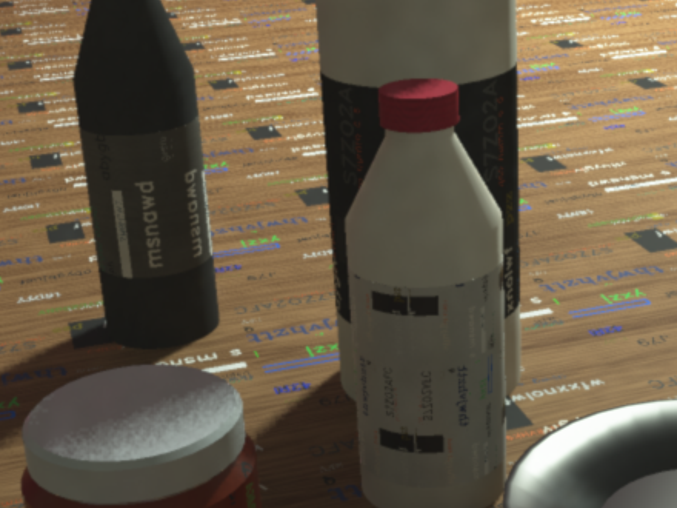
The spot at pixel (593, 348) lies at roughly 684 mm from the camera.
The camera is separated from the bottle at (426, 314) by 516 mm.
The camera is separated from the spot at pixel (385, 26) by 566 mm.
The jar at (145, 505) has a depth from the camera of 414 mm.
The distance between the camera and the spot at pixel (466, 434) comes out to 537 mm.
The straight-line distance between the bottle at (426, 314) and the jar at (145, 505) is 146 mm.
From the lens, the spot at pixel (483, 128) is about 587 mm away.
